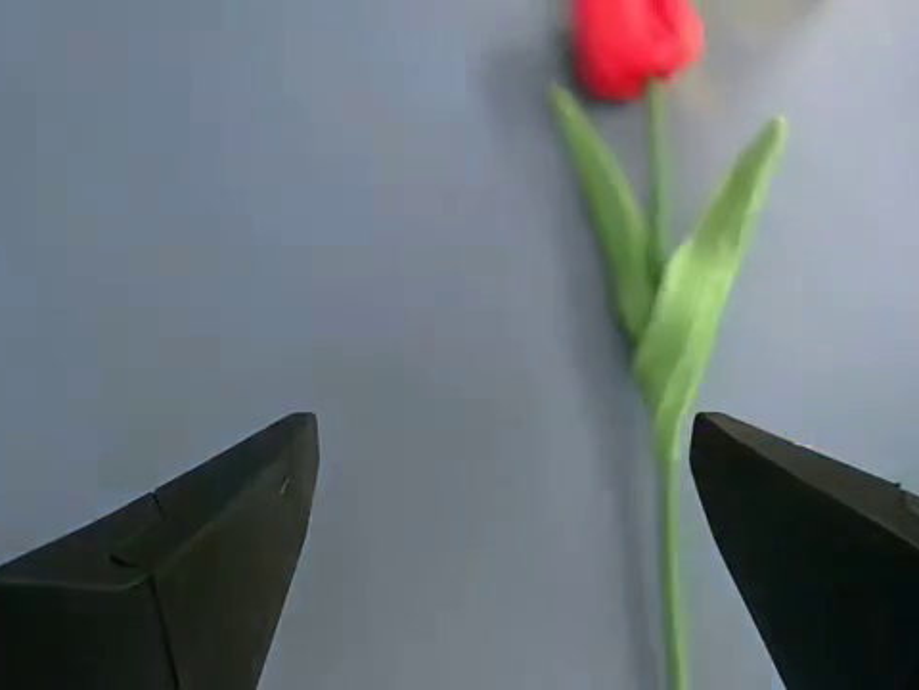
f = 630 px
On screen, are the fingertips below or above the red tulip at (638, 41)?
below

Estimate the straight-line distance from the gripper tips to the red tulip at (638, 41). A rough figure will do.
5 in

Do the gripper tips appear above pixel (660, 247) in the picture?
no

